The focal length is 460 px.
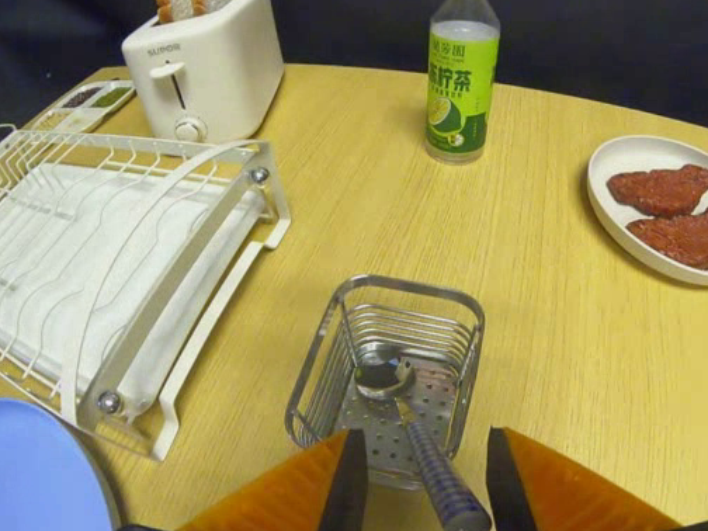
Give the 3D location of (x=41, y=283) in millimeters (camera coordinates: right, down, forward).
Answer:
(-297, 21, 359)

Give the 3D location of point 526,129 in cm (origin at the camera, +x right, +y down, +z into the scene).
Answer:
(18.7, -17.4, 46.6)

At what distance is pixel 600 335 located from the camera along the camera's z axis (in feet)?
0.97

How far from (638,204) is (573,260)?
10.8 centimetres

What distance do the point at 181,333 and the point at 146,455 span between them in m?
0.10

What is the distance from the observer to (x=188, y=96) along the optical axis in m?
0.41

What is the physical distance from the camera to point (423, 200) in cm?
40.3

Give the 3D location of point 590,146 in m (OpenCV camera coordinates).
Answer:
(0.255, -0.150, 0.440)

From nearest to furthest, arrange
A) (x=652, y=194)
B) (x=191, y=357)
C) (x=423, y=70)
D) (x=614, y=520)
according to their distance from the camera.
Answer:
(x=614, y=520) < (x=191, y=357) < (x=652, y=194) < (x=423, y=70)

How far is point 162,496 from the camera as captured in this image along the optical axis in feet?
0.77

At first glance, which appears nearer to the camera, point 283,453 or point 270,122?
point 283,453

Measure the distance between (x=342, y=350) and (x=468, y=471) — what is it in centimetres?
11.3

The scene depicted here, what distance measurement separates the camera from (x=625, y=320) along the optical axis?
0.30 metres

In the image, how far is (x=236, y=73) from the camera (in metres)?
0.41

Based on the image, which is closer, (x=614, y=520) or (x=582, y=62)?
(x=614, y=520)

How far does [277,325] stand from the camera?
323 mm

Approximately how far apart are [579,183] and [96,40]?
904 millimetres

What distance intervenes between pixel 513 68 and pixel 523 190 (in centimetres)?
32.4

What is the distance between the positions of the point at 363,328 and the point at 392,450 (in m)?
0.09

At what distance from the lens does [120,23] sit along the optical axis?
26.03 inches

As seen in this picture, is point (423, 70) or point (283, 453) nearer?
point (283, 453)

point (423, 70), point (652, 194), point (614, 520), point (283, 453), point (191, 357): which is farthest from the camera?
point (423, 70)

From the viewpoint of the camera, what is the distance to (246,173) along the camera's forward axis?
326 mm
